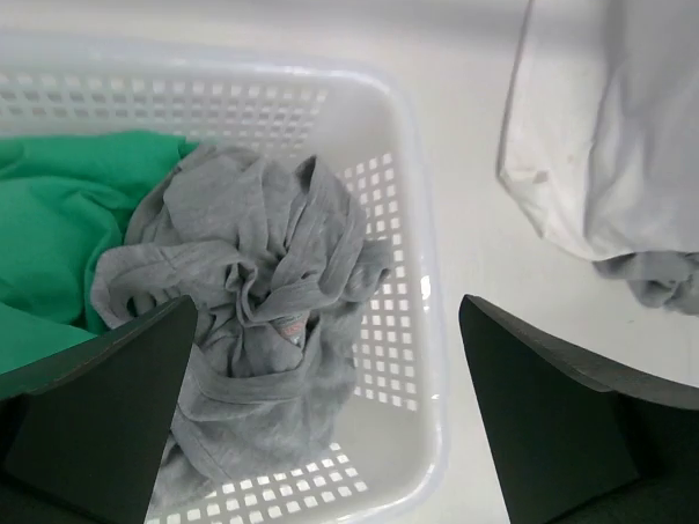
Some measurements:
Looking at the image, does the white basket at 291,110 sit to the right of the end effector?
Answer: No.
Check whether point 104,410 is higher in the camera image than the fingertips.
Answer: No.
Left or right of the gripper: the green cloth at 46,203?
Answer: left
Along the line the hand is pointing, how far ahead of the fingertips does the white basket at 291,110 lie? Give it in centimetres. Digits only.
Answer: 18
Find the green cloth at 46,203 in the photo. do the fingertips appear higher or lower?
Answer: Lower.
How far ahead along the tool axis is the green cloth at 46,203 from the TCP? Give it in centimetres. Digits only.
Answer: 8
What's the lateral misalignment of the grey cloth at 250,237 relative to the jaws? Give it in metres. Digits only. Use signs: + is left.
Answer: 0.04
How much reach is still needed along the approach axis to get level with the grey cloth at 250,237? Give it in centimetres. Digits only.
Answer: 8
